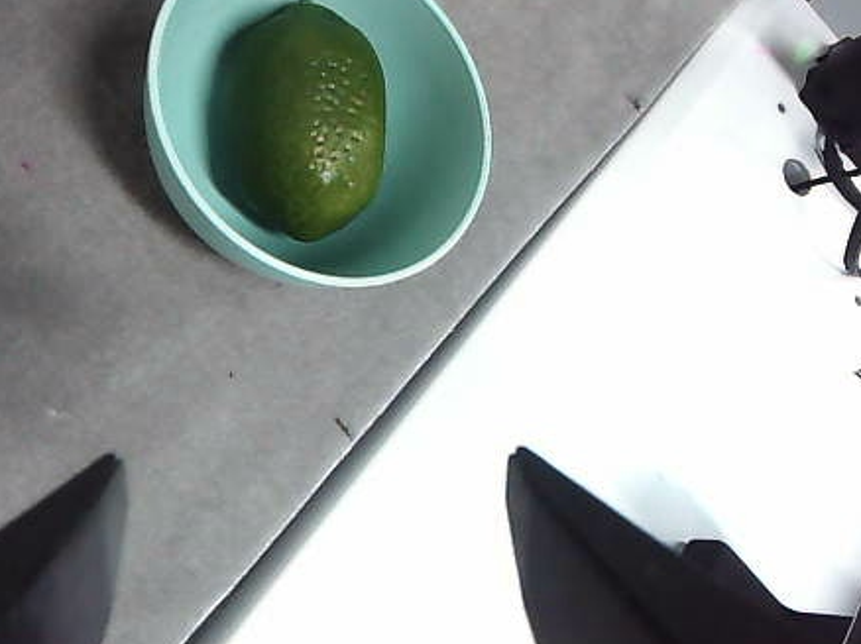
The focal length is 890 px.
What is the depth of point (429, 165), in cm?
32.1
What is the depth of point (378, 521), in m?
0.32
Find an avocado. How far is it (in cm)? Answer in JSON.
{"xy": [301, 116], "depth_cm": 28.4}
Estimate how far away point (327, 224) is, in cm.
30.2
